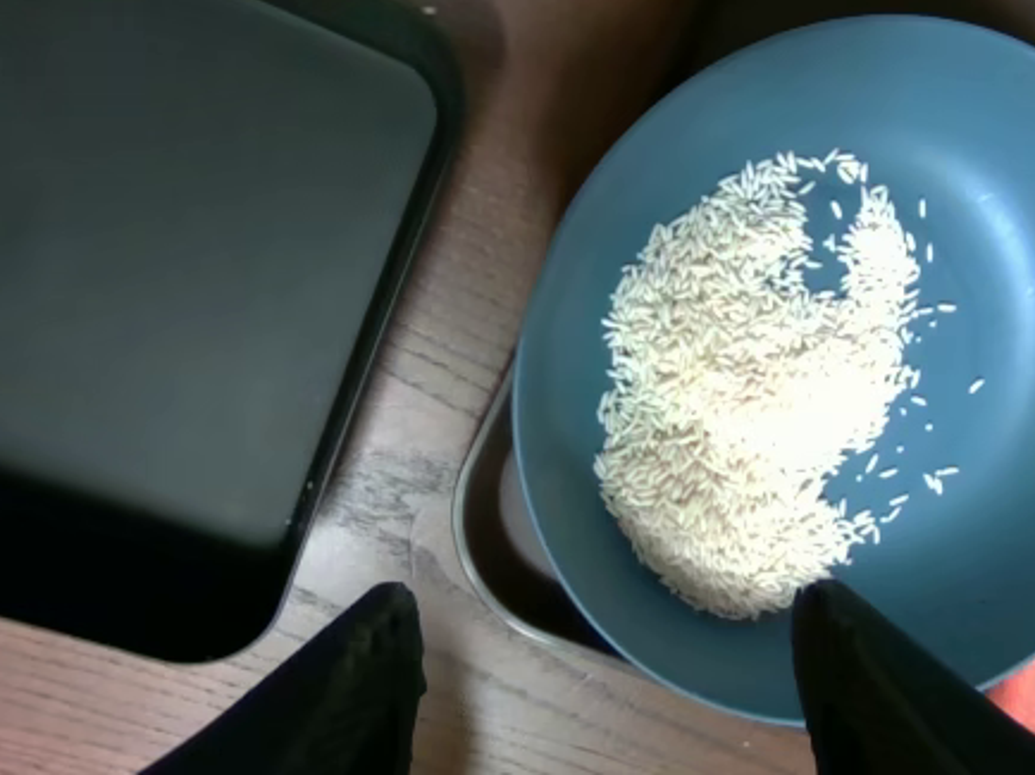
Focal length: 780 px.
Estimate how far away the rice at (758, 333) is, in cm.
25.2
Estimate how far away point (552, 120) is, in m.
0.235
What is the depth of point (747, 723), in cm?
28.3
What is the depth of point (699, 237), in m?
0.240
